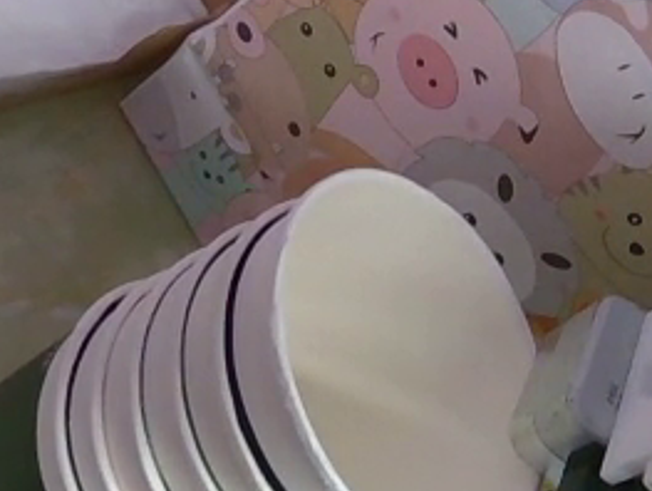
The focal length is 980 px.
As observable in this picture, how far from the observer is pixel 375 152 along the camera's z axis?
1.156ft

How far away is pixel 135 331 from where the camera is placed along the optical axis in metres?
0.224

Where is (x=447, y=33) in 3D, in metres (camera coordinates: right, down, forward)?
(0.038, -0.068, 0.313)

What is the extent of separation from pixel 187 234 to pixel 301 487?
0.263 meters

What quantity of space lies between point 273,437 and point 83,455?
63 mm

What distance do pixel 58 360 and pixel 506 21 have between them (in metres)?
0.166

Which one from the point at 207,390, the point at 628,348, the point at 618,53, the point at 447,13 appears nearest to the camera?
the point at 207,390

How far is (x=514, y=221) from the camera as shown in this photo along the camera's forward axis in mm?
332

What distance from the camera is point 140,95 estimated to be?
1.394ft

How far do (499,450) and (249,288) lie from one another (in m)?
0.079

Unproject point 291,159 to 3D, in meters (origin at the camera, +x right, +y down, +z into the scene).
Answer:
(-0.014, -0.034, 0.381)

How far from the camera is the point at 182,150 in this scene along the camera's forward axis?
42.1 centimetres

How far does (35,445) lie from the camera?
252 millimetres

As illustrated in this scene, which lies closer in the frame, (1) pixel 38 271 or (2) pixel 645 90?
(2) pixel 645 90

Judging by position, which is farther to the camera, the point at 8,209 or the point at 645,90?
the point at 8,209

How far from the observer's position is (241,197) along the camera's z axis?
1.339 feet

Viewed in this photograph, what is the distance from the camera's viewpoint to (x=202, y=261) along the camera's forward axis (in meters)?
0.218

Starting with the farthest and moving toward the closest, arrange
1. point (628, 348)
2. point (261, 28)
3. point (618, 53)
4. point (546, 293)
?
point (261, 28) → point (546, 293) → point (618, 53) → point (628, 348)

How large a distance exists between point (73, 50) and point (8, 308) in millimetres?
112

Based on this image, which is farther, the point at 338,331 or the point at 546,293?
the point at 546,293

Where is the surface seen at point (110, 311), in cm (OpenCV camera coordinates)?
(-5.5, 1.7, 24.6)

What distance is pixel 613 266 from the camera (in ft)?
1.054

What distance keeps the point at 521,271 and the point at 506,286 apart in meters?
0.093
